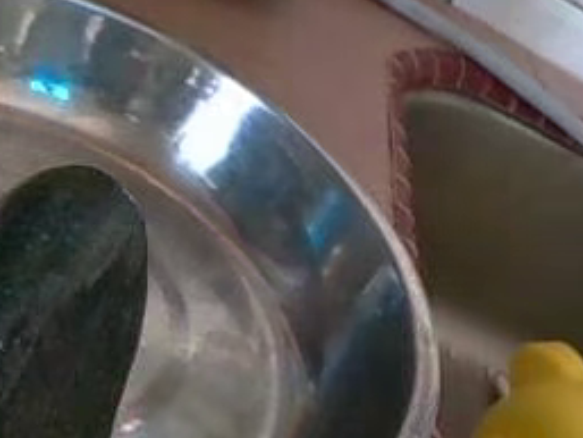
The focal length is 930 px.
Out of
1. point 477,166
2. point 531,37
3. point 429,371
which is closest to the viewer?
point 429,371

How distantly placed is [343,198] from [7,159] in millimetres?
83

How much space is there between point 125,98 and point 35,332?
0.18 meters

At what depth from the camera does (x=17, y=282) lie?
0.249 ft

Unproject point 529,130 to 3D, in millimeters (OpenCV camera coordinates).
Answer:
(124, -46, 463)

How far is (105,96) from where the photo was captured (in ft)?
0.79

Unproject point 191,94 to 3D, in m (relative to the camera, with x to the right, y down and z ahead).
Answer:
(-0.027, -0.034, 0.250)

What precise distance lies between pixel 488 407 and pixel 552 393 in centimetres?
6.3

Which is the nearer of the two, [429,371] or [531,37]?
[429,371]

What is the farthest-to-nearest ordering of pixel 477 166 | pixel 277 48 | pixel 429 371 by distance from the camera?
1. pixel 477 166
2. pixel 277 48
3. pixel 429 371

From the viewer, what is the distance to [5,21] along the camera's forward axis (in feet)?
0.74

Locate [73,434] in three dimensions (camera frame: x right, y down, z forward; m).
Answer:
(-0.019, 0.019, 0.082)

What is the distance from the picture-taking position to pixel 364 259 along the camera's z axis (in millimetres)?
229

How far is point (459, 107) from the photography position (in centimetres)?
45.1

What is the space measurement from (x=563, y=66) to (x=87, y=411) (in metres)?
0.50

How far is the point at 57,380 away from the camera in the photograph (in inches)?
3.03

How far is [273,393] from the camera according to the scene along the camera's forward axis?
0.21 metres

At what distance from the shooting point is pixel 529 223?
488 mm

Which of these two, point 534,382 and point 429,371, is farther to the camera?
point 534,382

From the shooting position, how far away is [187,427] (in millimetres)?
197

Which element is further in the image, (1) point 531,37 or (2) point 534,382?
(1) point 531,37

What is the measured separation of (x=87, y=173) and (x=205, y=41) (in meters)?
0.24

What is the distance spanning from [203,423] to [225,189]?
2.76 inches
